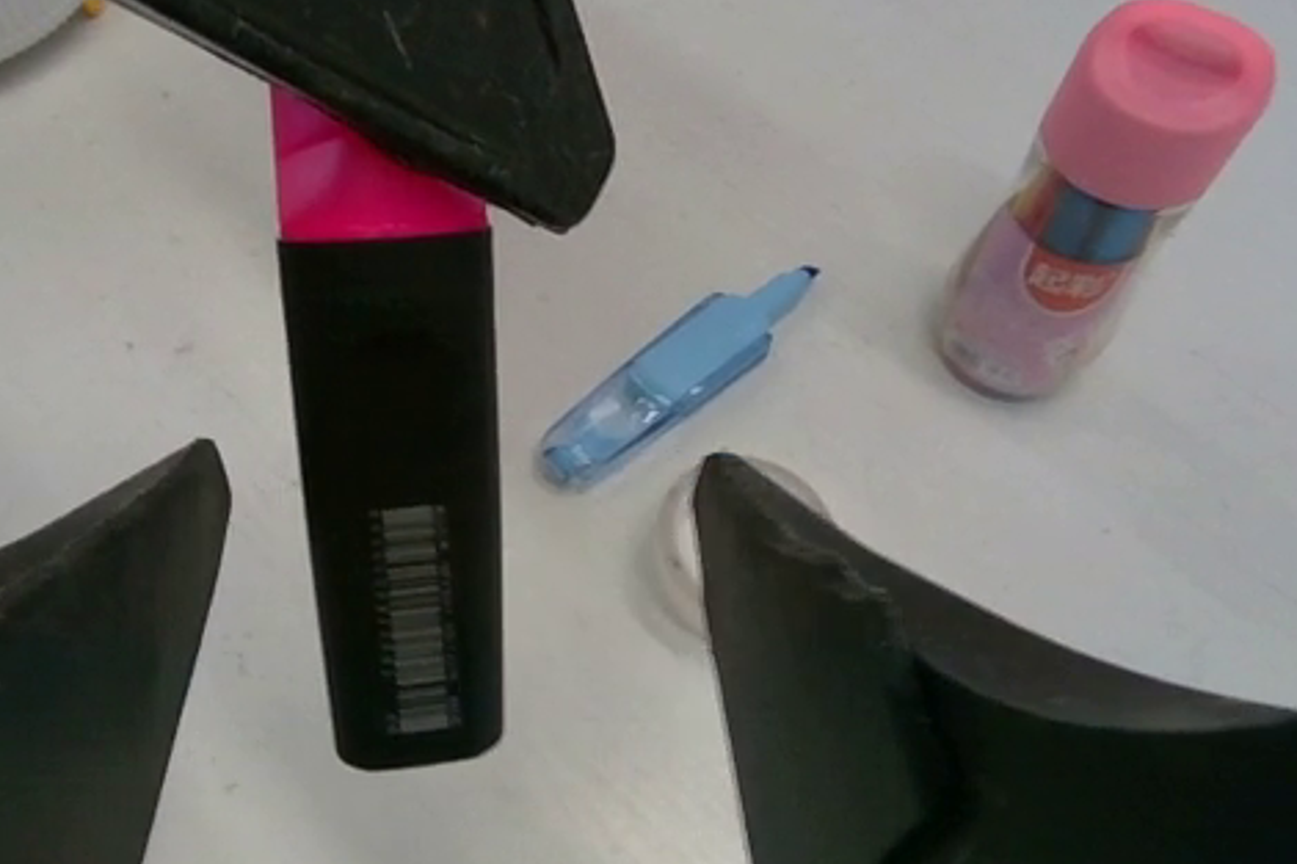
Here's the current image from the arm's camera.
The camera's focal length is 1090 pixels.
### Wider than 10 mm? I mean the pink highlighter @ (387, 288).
Yes

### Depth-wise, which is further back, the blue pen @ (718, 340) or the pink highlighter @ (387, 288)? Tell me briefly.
It would be the blue pen.

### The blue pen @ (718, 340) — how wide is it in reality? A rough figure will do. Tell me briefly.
It's about 23 mm across.

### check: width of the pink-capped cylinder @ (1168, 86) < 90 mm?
Yes

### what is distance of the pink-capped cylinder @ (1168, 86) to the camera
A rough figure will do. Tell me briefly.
243 mm, roughly.

